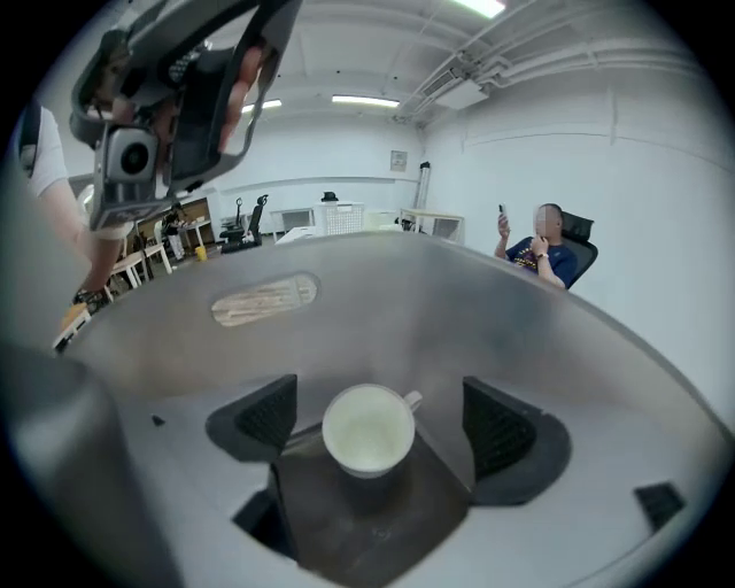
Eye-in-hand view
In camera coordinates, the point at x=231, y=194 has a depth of 3.30 metres.
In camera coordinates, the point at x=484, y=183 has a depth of 2.25 metres.
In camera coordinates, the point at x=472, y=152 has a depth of 2.28 metres.
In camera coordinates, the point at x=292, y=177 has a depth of 3.51 metres.
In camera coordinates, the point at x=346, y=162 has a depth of 3.61 metres.
